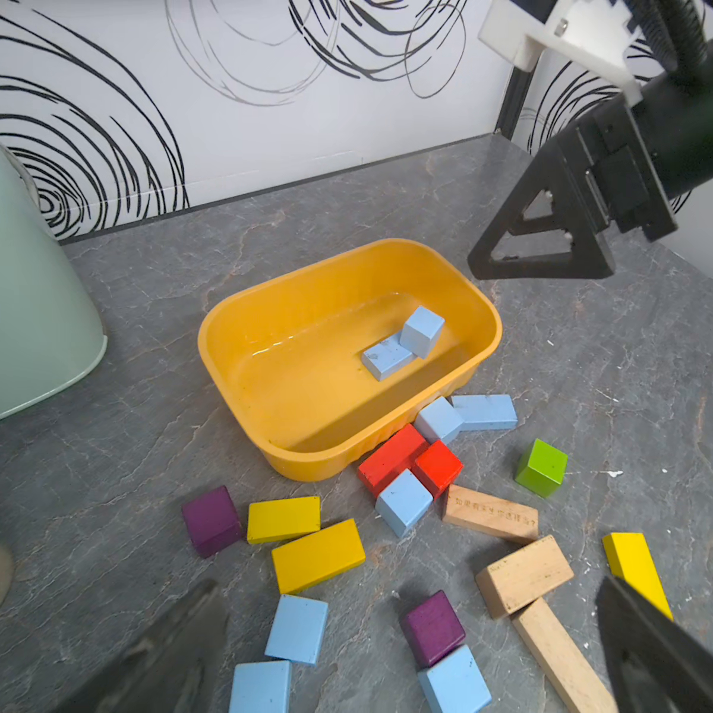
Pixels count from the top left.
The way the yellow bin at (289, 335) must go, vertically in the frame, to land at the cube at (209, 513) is down.
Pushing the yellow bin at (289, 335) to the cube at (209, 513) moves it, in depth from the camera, closer
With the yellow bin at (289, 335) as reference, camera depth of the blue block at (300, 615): closer.
